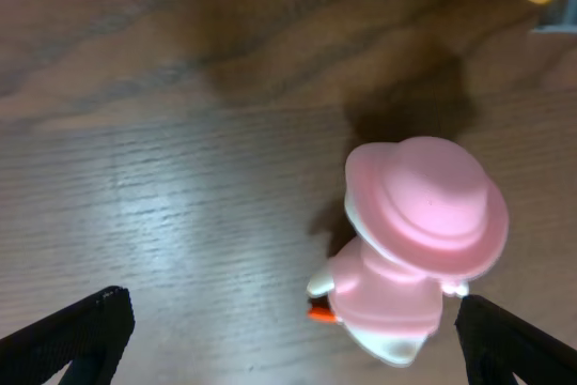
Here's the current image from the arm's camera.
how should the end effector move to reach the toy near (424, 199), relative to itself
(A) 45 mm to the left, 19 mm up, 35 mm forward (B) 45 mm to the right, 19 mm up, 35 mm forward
(B) 45 mm to the right, 19 mm up, 35 mm forward
